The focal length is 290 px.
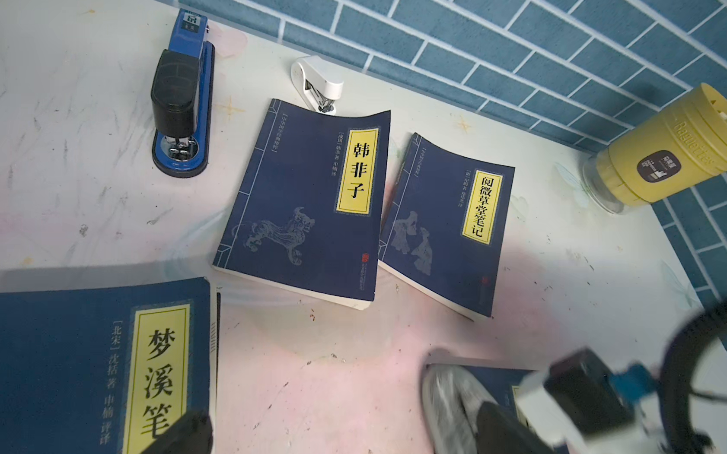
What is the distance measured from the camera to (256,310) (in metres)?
0.216

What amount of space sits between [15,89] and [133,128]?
0.080m

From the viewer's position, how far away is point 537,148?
510mm

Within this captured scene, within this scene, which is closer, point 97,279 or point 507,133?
point 97,279

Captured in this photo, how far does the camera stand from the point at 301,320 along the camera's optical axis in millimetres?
228

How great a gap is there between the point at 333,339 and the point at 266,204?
12.1cm

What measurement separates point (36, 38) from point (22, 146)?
10.5cm

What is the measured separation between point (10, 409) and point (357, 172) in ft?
0.858

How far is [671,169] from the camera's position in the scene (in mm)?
437

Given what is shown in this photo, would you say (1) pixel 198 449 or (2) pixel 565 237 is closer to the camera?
(1) pixel 198 449

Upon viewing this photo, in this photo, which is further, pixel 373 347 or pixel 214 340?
pixel 373 347

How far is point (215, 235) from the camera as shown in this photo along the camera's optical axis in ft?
0.748

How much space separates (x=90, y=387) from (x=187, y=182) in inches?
6.01

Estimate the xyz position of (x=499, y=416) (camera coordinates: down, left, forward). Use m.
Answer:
(0.050, -0.038, 0.082)

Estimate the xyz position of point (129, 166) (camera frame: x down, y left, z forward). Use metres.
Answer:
(-0.045, 0.187, 0.222)

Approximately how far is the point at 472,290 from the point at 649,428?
6.30 inches

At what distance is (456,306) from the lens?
293 millimetres

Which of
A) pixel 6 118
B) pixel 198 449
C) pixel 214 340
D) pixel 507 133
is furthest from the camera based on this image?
pixel 507 133

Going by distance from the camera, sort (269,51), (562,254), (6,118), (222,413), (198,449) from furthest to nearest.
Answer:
(562,254), (269,51), (6,118), (222,413), (198,449)

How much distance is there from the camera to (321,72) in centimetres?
30.5

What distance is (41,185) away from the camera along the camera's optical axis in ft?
0.628

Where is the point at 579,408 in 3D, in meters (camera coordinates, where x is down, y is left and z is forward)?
(0.090, -0.114, 0.157)

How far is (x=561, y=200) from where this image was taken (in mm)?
475
